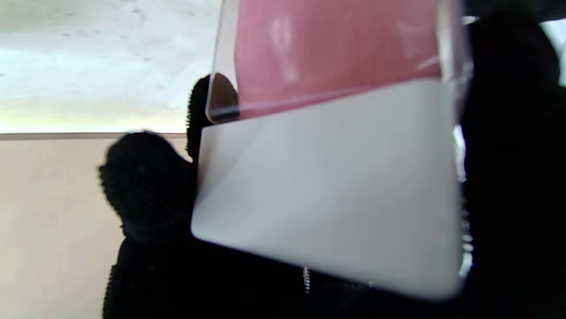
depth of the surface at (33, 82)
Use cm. 30.6 cm
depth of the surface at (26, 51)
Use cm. 30.5 cm
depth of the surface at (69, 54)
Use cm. 32.7 cm
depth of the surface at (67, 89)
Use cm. 32.3 cm
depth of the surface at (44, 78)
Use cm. 31.1 cm
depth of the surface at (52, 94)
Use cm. 31.5 cm
